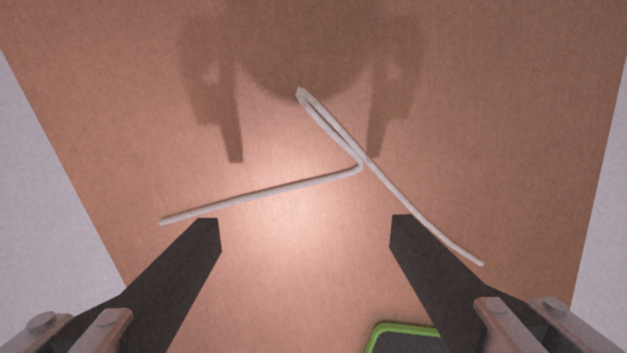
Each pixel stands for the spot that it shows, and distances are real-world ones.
The spot at pixel <528, 103> and the spot at pixel <250, 278> sit about 24.3 cm from each other.
Comparing the spot at pixel <385, 329> with the spot at pixel <175, 43>, the nearer to the camera is the spot at pixel <175, 43>.
The segment joining the spot at pixel <495, 270> and the spot at pixel <175, 43> has a length of 29.7 cm.
In camera coordinates, the spot at pixel <250, 278> has a depth of 19.7 cm.
The distance between the lens and the spot at pixel <495, 270> is 21.3 cm.
Comparing the spot at pixel <578, 202> with the spot at pixel <131, 158>, the object at greater depth is the spot at pixel <578, 202>.
From the spot at pixel <578, 202> to the spot at pixel <385, 329> it is 19.1 cm.
